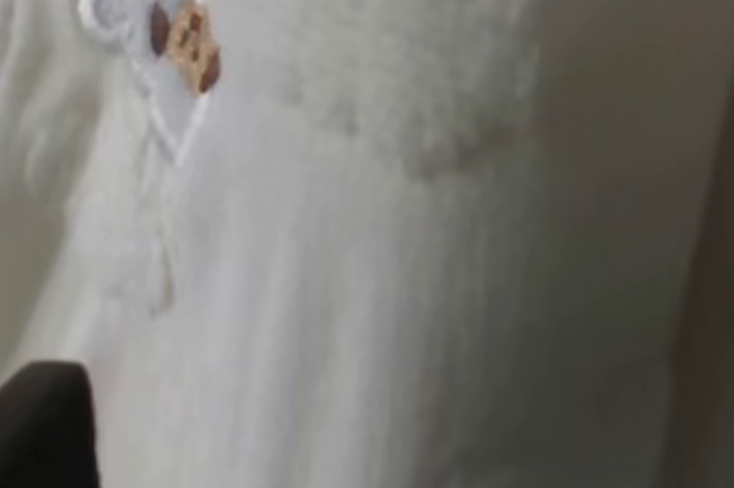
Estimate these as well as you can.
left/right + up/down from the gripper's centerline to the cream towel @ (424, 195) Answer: 0.0 inches left / 0.7 inches up.
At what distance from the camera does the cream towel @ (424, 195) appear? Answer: 4.5 inches.
